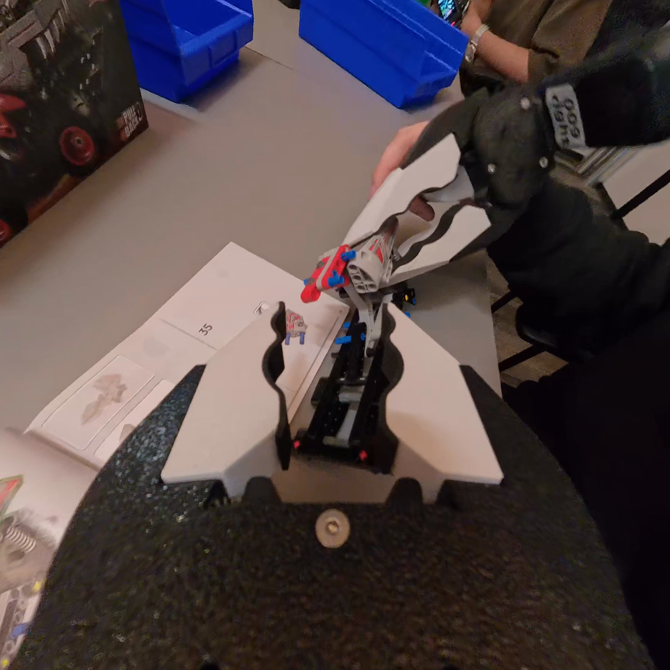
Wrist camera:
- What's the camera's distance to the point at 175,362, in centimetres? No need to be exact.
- 20cm
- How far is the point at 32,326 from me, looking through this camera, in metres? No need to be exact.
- 0.18m
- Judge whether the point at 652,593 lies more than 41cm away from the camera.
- no
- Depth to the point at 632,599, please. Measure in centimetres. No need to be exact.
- 20cm
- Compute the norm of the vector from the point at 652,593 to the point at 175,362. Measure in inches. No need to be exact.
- 14in
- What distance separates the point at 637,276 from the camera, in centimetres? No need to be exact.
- 30cm
